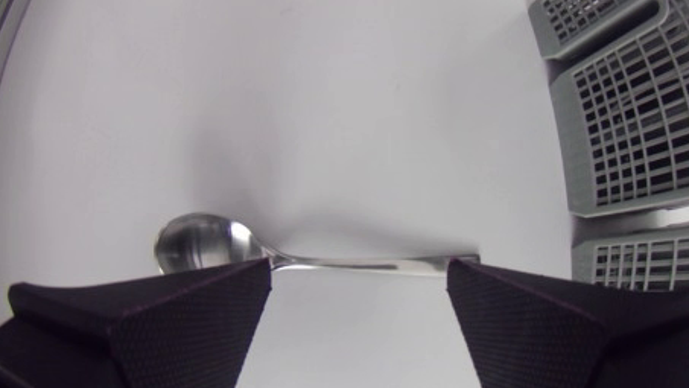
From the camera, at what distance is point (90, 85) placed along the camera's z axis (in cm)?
11.5

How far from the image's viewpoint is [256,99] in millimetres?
134

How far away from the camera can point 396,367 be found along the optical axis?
13.0cm

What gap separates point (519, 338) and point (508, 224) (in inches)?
4.04

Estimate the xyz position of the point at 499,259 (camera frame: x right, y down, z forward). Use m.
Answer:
(0.073, 0.032, 0.151)

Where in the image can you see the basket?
[666, 134]

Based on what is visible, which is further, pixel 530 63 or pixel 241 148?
pixel 530 63

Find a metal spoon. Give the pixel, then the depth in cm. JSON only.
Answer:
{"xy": [207, 241], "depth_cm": 11.5}

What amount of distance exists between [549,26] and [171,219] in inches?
9.15

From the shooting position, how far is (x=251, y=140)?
131 millimetres

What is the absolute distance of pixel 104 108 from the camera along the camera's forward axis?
0.116 meters

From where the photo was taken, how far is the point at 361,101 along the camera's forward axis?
5.72 inches

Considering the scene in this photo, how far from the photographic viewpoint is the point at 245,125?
0.429 ft

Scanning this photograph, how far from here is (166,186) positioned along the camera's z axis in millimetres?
119

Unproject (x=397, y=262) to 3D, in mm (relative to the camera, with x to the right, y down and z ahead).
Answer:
(21, 28, 138)

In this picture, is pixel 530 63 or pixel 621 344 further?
pixel 530 63

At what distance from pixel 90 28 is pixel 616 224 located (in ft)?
0.914

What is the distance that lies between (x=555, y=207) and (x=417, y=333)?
0.343ft

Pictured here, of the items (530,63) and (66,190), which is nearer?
(66,190)
